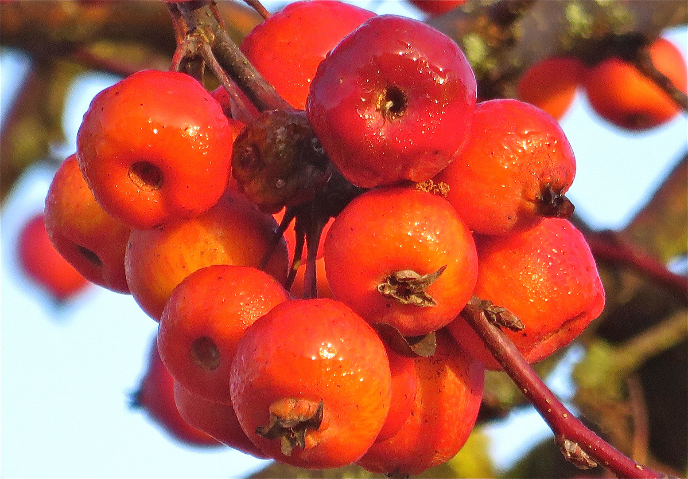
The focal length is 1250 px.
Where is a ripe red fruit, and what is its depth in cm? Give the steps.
Location: (393, 102)
Endpoints: (342, 174), (440, 32)
Size in pixels = √((440 − 342)² + (174 − 32)²) = 173 px
Physical size ≈ 2.5 cm
Distance from the camera = focal length × physical size / size in pixels = 1250 × 2.5 / 173 = 18.1 cm
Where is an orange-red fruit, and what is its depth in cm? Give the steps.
Location: (312, 377)
Endpoints: (270, 312), (359, 457)
Size in pixels = √((359 − 270)² + (457 − 312)²) = 170 px
Physical size ≈ 2.4 cm
Distance from the camera = focal length × physical size / size in pixels = 1250 × 2.4 / 170 = 17.6 cm
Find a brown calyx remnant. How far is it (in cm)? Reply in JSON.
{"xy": [292, 422], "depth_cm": 17.1}
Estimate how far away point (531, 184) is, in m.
0.189
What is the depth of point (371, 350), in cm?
17.7
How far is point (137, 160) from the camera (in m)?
0.182
